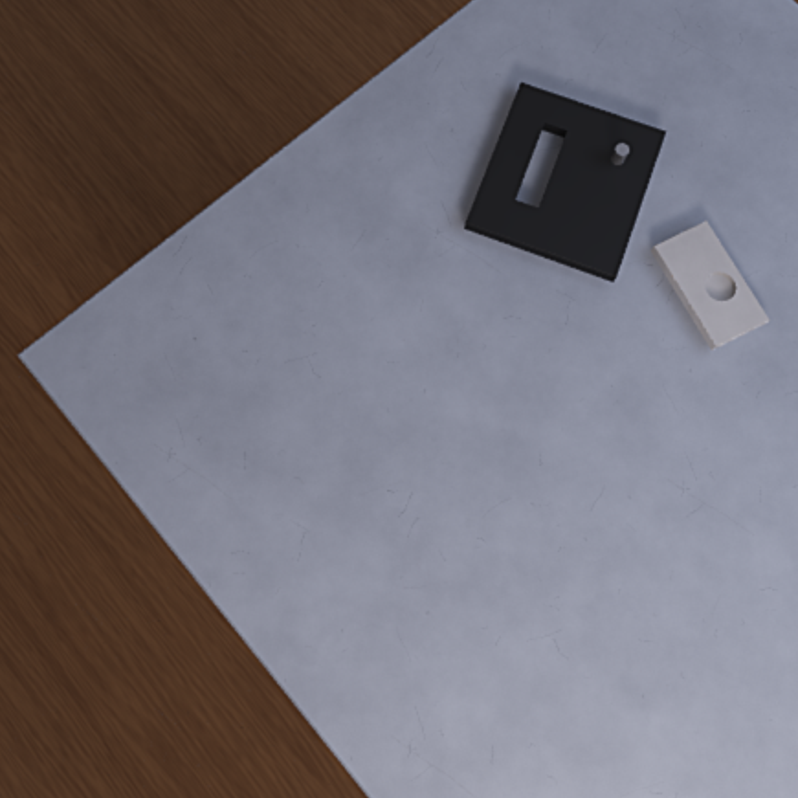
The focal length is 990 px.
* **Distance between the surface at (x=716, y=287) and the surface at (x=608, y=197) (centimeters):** 11.6
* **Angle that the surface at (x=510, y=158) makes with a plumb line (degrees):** 90
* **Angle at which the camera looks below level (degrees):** 78
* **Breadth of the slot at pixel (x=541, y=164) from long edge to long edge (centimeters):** 2.1
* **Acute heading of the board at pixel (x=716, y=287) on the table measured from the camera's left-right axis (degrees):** 63
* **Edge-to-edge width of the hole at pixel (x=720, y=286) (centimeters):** 2.6
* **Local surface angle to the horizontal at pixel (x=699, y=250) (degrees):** 0
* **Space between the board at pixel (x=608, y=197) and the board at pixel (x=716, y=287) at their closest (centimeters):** 2.1
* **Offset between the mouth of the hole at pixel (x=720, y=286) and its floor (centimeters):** 0.7
